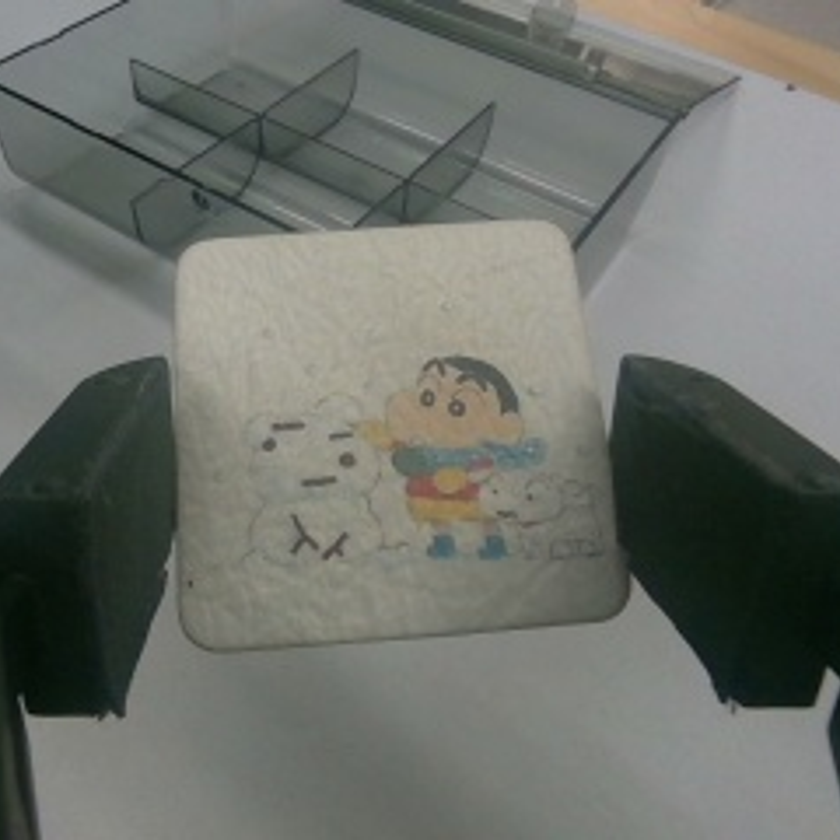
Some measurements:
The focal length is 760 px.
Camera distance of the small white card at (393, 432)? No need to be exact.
The camera is 9 cm from the small white card at (393, 432).
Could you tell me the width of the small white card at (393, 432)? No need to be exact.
I'd estimate 5 cm.
